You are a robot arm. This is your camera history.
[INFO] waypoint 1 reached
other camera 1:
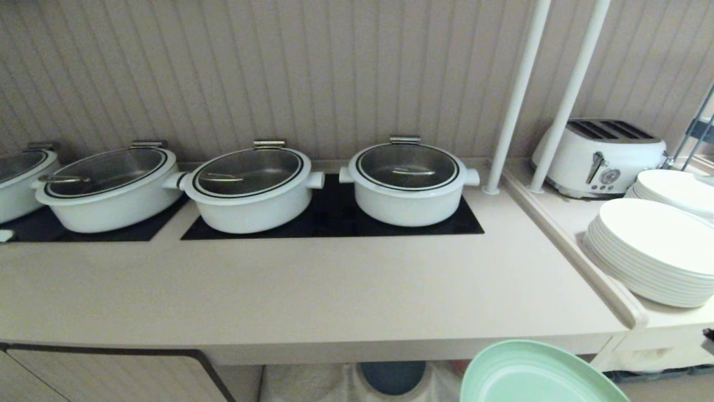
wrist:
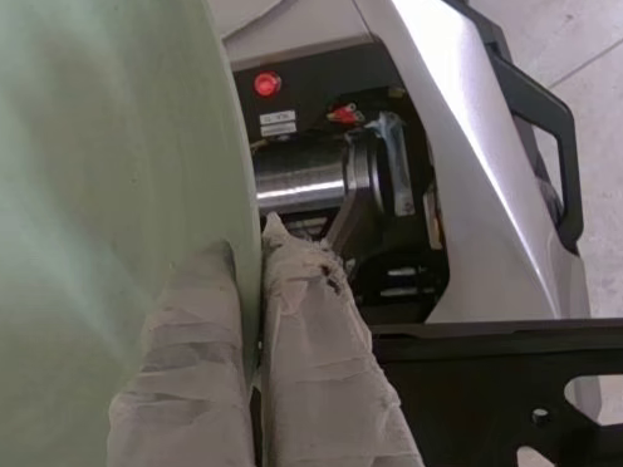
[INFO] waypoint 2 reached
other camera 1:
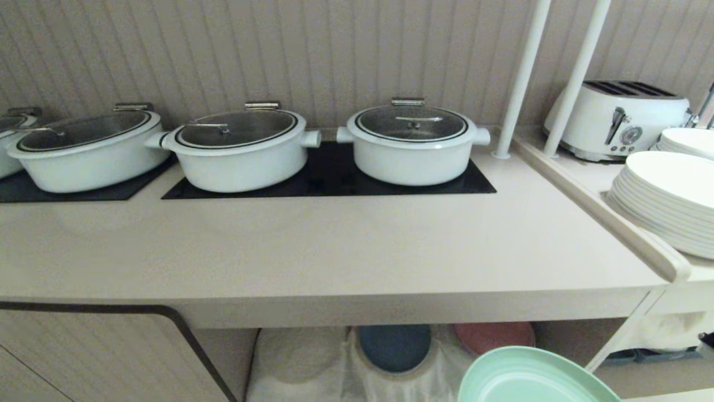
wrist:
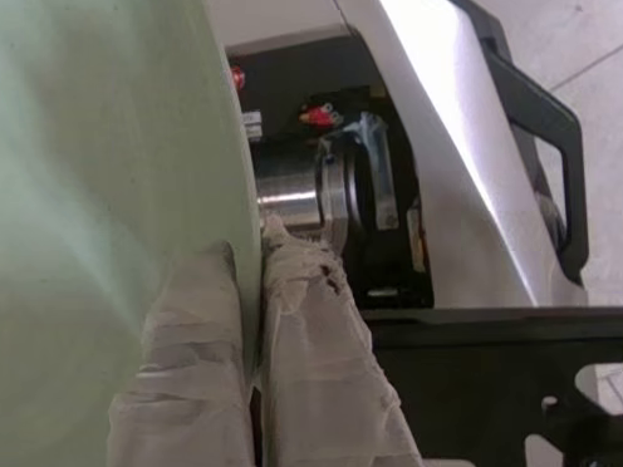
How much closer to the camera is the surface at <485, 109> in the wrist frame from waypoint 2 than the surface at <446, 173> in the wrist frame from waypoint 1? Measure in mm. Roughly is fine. 136 mm.
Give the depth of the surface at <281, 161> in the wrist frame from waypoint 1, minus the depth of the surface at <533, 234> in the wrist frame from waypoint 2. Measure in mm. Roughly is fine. 191 mm.
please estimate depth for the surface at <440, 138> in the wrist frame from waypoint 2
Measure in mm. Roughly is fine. Roughly 747 mm.
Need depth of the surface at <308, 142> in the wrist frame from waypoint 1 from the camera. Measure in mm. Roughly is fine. Roughly 959 mm.
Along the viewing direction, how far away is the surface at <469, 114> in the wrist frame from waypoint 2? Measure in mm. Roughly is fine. Roughly 748 mm.
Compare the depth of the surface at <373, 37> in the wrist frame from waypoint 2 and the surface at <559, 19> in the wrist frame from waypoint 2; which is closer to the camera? The surface at <373, 37> in the wrist frame from waypoint 2.
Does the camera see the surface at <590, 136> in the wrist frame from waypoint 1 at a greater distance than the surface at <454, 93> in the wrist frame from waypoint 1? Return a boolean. True
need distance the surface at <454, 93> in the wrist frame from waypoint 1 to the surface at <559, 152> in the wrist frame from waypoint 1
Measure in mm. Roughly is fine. Roughly 135 mm.
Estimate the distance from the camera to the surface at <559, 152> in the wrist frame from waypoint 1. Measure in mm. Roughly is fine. Roughly 905 mm.
